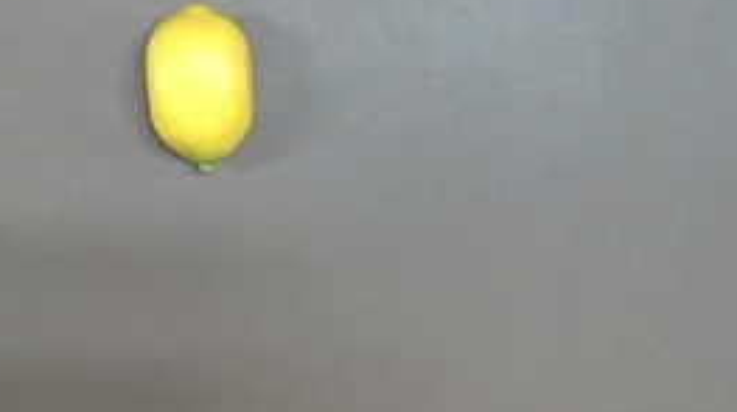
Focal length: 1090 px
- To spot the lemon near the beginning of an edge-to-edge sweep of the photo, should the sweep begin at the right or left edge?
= left
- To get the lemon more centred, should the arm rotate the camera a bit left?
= yes
